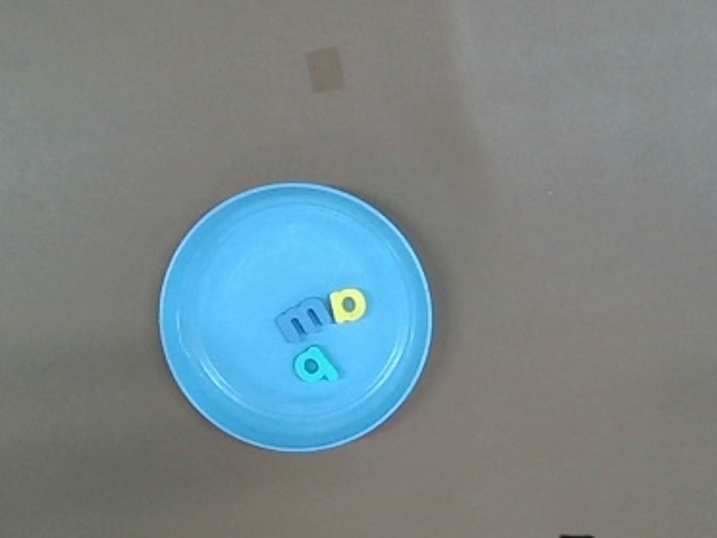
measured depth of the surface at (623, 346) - 56.6 centimetres.
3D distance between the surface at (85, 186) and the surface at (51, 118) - 5.5 centimetres.
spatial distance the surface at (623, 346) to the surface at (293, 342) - 25.2 centimetres.
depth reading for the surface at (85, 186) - 56.4 centimetres.
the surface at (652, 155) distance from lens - 55.1 centimetres.
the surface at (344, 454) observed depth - 58.0 centimetres.
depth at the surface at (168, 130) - 55.8 centimetres.
